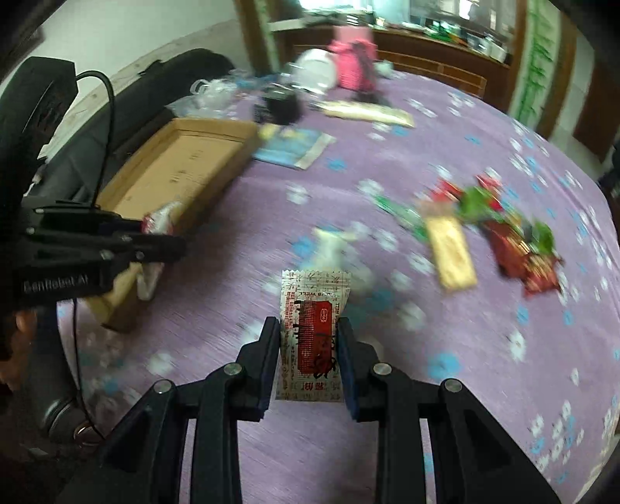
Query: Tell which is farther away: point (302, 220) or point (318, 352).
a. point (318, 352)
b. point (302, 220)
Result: b
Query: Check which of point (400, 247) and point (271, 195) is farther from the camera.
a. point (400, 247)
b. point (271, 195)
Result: b
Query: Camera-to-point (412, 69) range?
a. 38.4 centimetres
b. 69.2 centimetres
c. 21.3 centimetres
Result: b
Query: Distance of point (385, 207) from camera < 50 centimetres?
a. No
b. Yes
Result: b
